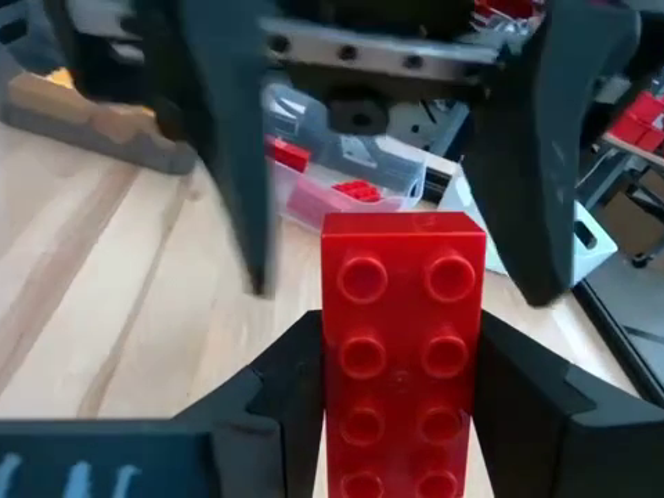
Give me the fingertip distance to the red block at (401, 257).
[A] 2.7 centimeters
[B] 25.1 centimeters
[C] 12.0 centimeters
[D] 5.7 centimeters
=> A
